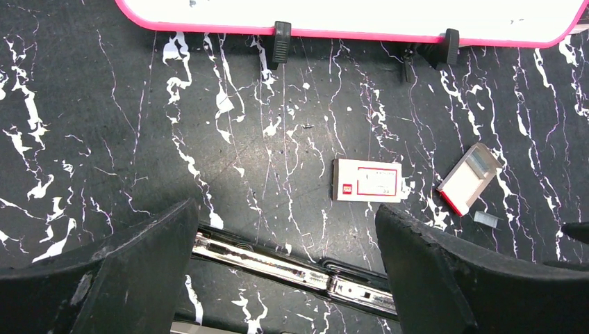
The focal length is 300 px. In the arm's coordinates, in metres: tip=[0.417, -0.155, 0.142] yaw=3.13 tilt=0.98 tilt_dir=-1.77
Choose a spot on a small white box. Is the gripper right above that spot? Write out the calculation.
Small white box: pixel (367, 180)
Spot straight below the gripper: (248, 199)
Offset right in the picture ≈ 0.112 m
Offset up in the picture ≈ 0.017 m
Picture right, in the arm's axes = (cos(yaw), sin(yaw)) = (cos(3.13), sin(3.13)) = (-1.000, 0.012)
Picture up, in the arm's axes = (-sin(yaw), cos(yaw)) = (-0.012, -1.000)
Move = offset right · picture right + offset up · picture up = 0.112 · (-1.000, 0.012) + 0.017 · (-0.012, -1.000) = (-0.112, -0.016) m
New position = tip + move = (0.417, -0.155) + (-0.112, -0.016) = (0.305, -0.171) m
Length of the move = √((-0.112)² + (-0.016)²) = 0.113 m
Lined up (within 0.02 m)? 0.113 ≥ 0.02, so no
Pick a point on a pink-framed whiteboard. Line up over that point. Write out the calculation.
Pink-framed whiteboard: pixel (526, 24)
Spot straight below the gripper: (248, 199)
Offset right in the picture ≈ 0.253 m
Offset up in the picture ≈ 0.167 m
Picture right, in the arm's axes = (cos(yaw), sin(yaw)) = (cos(3.13), sin(3.13)) = (-1.000, 0.012)
Picture up, in the arm's axes = (-sin(yaw), cos(yaw)) = (-0.012, -1.000)
Move = offset right · picture right + offset up · picture up = 0.253 · (-1.000, 0.012) + 0.167 · (-0.012, -1.000) = (-0.255, -0.164) m
New position = tip + move = (0.417, -0.155) + (-0.255, -0.164) = (0.162, -0.319) m
Length of the move = √((-0.255)² + (-0.164)²) = 0.303 m
Already lined up (within 0.02 m)? 0.303 ≥ 0.02, so no
